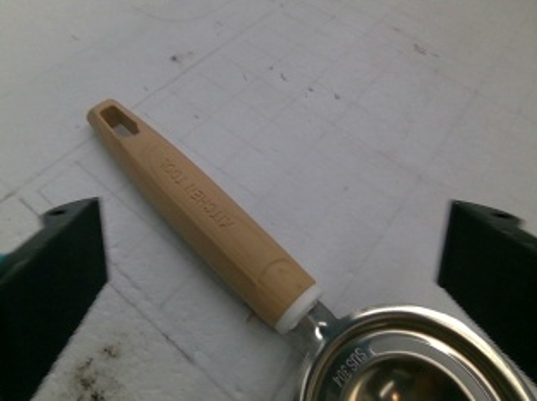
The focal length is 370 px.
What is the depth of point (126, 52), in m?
0.200
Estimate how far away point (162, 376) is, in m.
0.118
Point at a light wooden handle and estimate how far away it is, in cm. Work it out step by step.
Position in the image: (244, 254)
Edges: (179, 231), (220, 190)
Size in pixels = sqrt((220 - 179)^2 + (231 - 190)^2) = 58 px
Actual size: about 2.1 cm
Depth = focal length * actual size / size in pixels = 370 * 2.1 / 58 = 13.4 cm
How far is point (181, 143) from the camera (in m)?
0.170
